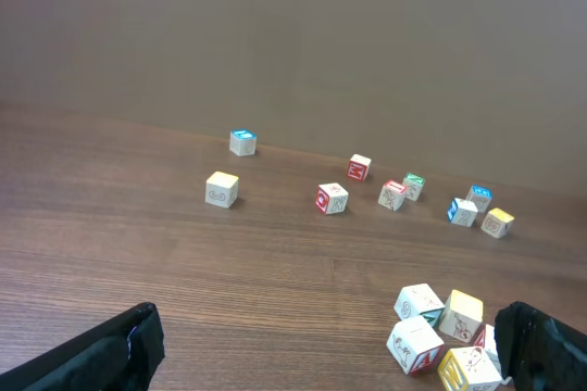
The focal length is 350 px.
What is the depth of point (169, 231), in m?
0.365
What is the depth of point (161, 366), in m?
0.244
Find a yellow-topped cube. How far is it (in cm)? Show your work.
Pixel: (461, 318)
Endpoints: (452, 336), (471, 297)
Size in pixels = √((471 - 452)² + (336 - 297)²) = 43 px
Actual size ≈ 4.0 cm
Depth = focal length · actual size / size in pixels = 350 · 4.0 / 43 = 32.6 cm
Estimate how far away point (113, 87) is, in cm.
55.1
